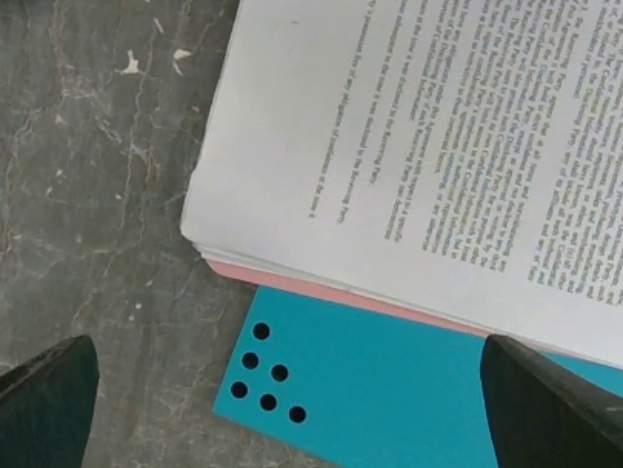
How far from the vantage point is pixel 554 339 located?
0.962 ft

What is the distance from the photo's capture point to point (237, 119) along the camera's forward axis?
0.304m

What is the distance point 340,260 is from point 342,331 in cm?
3.3

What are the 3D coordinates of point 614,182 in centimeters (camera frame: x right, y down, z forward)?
(13.0, -2.2, 28.9)

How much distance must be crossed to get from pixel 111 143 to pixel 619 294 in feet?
0.806

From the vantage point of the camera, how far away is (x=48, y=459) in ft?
0.379

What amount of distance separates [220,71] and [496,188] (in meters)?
0.134

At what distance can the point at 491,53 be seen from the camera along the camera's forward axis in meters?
0.293

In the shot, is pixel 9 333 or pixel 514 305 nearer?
pixel 514 305

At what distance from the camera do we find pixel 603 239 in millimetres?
290

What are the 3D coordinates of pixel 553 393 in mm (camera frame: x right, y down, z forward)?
(39, 26, 108)

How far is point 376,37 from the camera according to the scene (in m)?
0.298

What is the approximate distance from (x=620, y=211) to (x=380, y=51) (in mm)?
125

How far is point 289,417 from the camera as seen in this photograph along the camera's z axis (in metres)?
0.310

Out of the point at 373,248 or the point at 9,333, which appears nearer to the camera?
the point at 373,248

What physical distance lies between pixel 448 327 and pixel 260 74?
14.2cm

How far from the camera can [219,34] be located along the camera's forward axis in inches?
12.47

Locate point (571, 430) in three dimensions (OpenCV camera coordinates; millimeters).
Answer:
(39, 30, 100)

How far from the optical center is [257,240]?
0.304 metres

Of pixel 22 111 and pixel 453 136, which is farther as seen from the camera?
pixel 22 111

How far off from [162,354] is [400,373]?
4.75 inches
